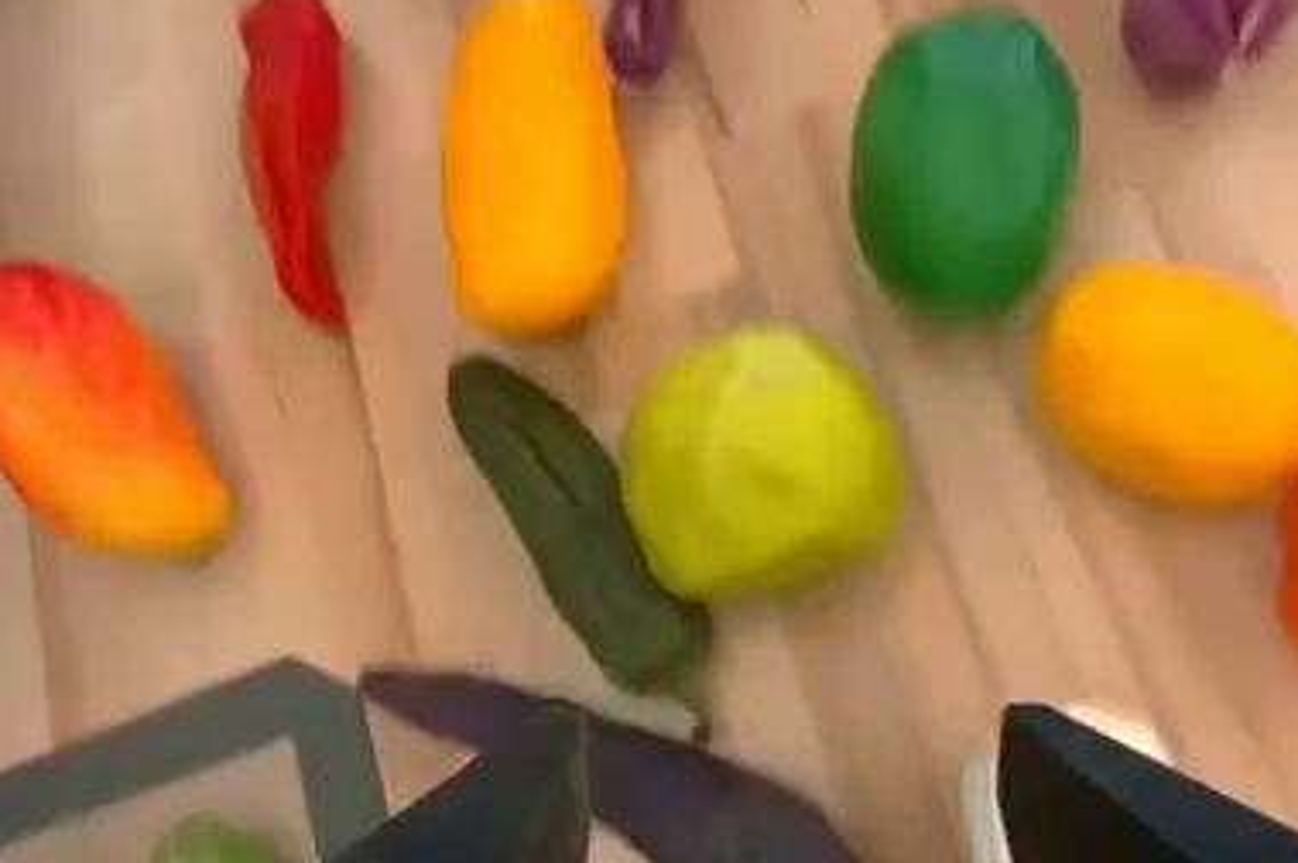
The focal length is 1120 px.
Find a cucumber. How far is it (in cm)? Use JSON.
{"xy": [549, 467], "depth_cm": 32.8}
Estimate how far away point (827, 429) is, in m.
0.276
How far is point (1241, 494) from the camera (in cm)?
28.1
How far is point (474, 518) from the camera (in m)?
0.360
